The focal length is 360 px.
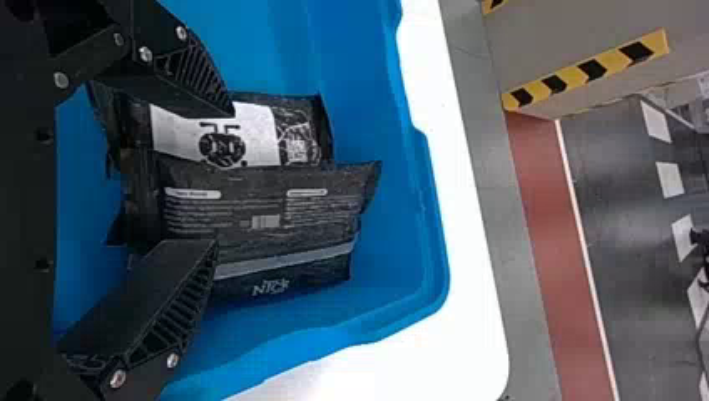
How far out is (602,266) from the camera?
2.995m

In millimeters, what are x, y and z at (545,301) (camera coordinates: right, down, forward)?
(1118, 620, 2172)

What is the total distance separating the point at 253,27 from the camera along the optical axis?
26.5cm

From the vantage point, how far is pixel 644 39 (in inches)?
66.71

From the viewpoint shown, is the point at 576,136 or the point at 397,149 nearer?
the point at 397,149

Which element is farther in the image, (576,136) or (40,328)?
(576,136)

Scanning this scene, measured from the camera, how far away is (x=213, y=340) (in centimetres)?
17.1

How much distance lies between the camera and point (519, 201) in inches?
84.34

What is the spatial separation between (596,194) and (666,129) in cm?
478.4

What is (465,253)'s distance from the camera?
389mm

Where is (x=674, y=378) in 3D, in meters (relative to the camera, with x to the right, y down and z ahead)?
(3.256, 1.865, 3.740)

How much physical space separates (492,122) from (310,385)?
209.3 centimetres

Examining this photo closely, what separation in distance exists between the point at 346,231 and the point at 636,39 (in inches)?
84.46

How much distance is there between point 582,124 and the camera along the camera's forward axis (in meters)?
3.309

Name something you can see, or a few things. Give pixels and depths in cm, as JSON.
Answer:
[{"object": "white-labelled packet", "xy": [305, 126], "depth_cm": 23.5}, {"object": "printed packet", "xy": [291, 229], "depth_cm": 19.7}]

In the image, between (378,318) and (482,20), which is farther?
(482,20)

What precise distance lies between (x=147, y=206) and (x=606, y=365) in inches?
129.53

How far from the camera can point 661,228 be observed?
4.742m
